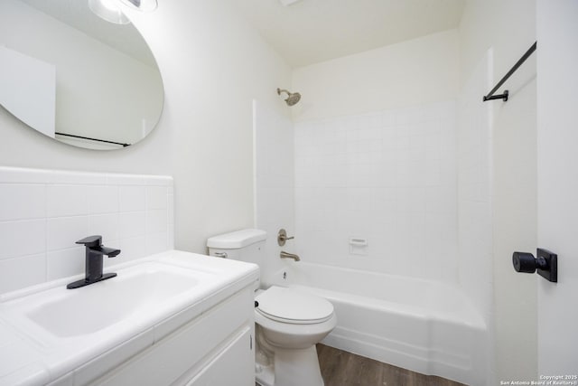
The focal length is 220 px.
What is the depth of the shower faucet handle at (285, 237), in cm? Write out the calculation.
Edge pixels: (279, 246), (293, 235)
Physical size ≈ 16.9 cm
Size in pixels = √((293 − 279)² + (246 − 235)²) = 18 px
Distance = focal length × physical size ÷ size in pixels = 220 × 16.9 ÷ 18 = 206.6 cm
